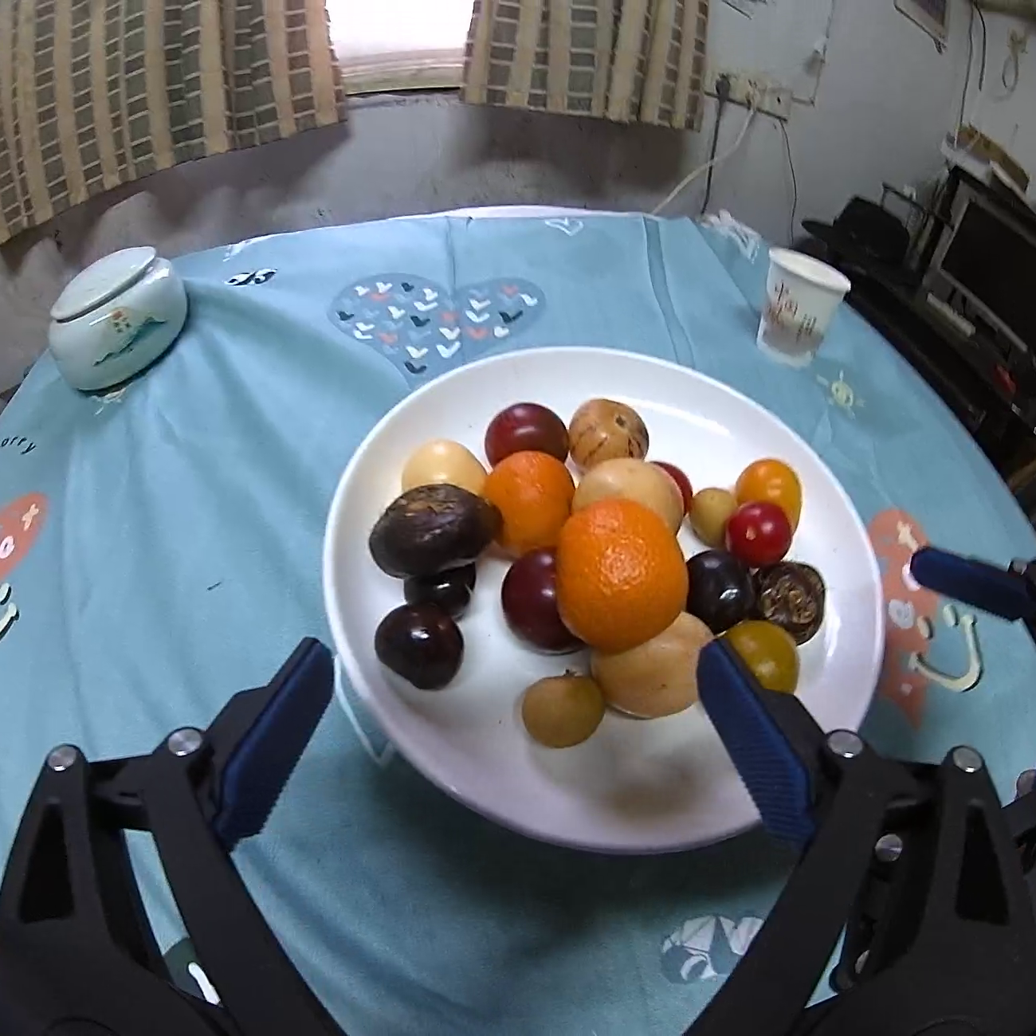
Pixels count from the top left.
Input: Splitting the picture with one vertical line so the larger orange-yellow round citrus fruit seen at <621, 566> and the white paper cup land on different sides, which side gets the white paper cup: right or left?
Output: right
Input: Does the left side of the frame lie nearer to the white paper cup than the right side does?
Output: no
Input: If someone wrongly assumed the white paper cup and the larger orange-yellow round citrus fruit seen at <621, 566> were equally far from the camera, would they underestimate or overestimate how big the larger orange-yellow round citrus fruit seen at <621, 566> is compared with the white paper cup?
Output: overestimate
